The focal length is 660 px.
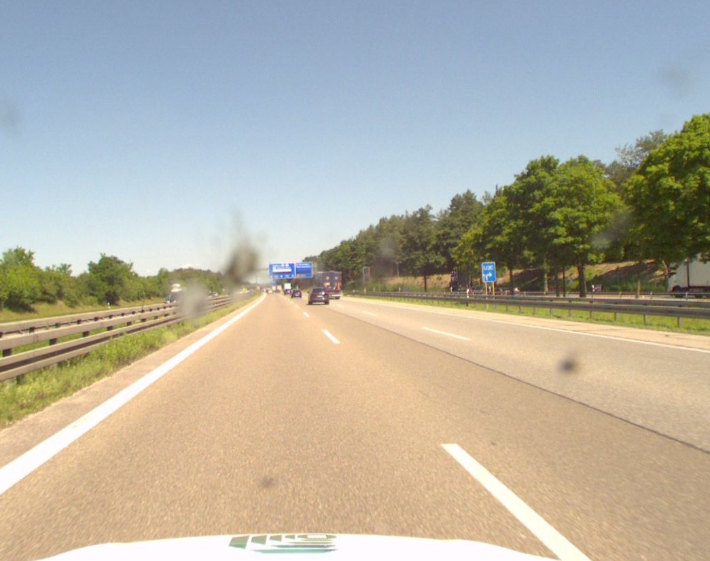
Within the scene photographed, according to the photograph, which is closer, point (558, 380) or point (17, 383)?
point (17, 383)

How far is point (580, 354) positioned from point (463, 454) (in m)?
9.21

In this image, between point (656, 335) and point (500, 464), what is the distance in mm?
15217

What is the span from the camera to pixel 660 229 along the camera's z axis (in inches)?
1489

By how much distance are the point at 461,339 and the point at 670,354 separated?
5411mm

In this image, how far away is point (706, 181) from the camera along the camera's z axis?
117 ft

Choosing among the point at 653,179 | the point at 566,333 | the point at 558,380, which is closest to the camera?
the point at 558,380

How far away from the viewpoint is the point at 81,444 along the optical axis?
6.17 meters

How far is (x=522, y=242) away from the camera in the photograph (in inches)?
2337

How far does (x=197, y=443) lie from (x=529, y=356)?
919 cm

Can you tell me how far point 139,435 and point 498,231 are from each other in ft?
189

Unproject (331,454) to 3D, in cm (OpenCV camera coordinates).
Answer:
(-24, 155, 595)

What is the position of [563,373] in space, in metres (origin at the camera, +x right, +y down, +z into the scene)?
(3.37, 1.53, 11.50)

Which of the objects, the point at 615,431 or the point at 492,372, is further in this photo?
the point at 492,372

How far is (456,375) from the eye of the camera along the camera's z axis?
11377 mm

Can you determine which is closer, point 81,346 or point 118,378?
point 118,378

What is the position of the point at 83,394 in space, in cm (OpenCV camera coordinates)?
(-403, 165, 923)

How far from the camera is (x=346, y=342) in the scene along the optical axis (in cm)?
1802

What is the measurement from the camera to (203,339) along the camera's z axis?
19387mm

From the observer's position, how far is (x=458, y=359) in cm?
1374

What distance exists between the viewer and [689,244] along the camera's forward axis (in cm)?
3664

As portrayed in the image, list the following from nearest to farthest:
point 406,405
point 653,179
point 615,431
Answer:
point 615,431
point 406,405
point 653,179

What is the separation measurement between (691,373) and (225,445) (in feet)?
27.8
